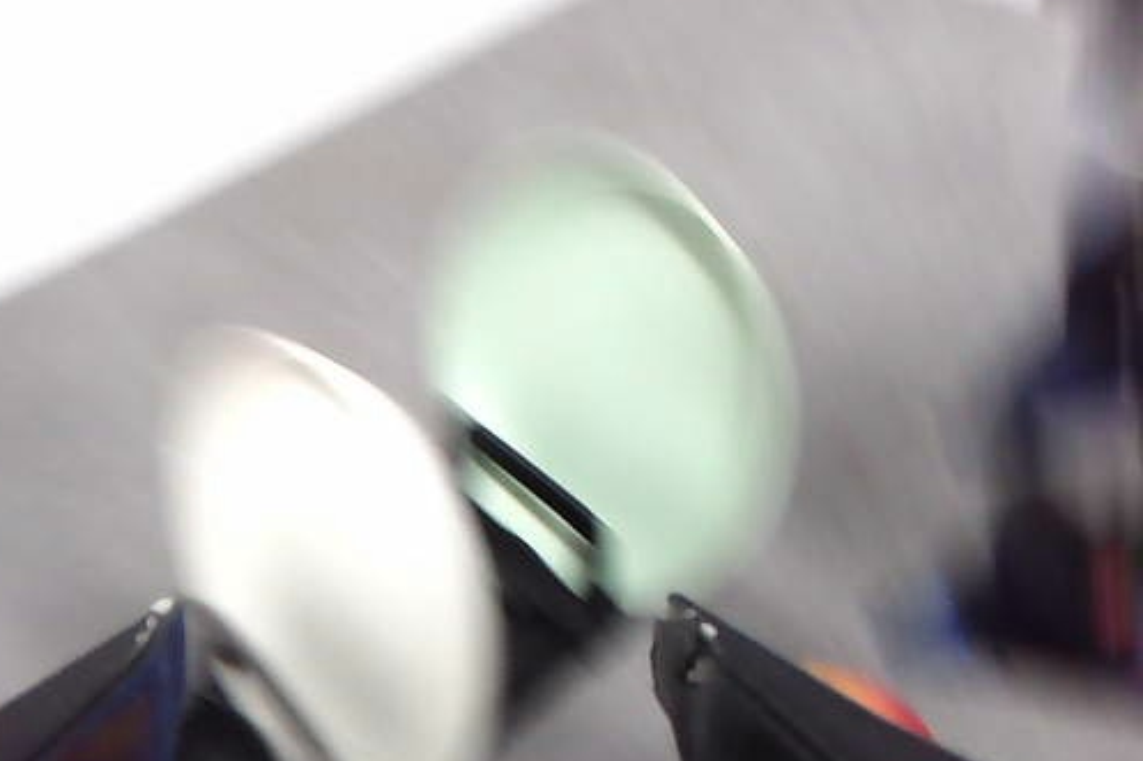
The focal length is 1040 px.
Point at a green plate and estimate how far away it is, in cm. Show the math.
Location: (608, 334)
Edges: (520, 453), (749, 261)
Size in pixels = √((749 − 520)² + (453 − 261)²) = 299 px
Real size ≈ 14.0 cm
Depth = focal length × real size ÷ size in pixels = 1040 × 14.0 ÷ 299 = 48.7 cm
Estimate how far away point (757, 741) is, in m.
0.101
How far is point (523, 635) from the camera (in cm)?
48.0
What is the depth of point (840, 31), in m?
0.811
